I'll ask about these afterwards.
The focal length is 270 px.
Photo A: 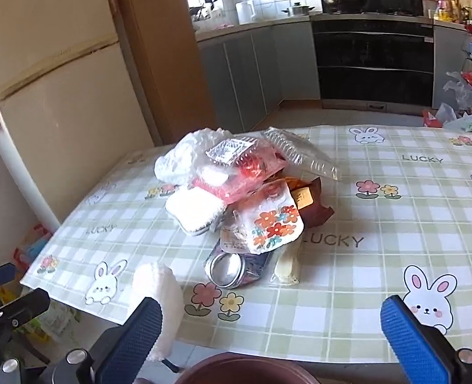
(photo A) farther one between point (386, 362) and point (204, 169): point (204, 169)
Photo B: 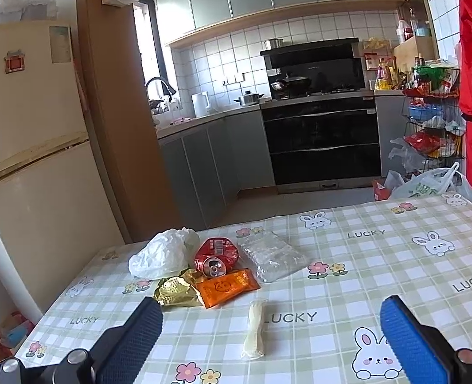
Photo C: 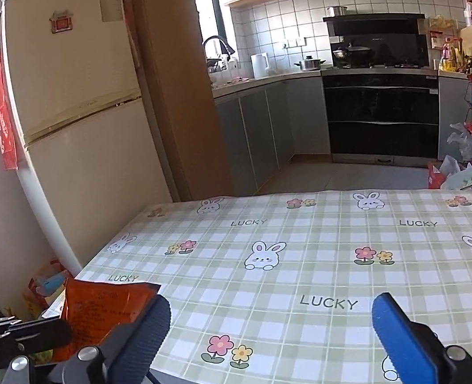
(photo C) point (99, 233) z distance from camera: 82.3 cm
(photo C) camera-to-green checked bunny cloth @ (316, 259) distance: 49.6 cm
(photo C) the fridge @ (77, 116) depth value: 73.4 cm
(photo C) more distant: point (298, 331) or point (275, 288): point (275, 288)
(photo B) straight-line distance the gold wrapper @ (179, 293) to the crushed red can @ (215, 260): 10.3 cm
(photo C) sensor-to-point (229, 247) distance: 60.6 cm
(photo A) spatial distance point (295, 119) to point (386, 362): 196.4 cm
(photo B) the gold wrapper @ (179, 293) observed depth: 51.3 cm
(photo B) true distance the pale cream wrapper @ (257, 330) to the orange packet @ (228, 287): 13.7 cm
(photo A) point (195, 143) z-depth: 50.9 cm
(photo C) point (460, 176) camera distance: 106.8 cm
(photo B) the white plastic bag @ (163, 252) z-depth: 56.2 cm
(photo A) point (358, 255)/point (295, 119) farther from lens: point (295, 119)
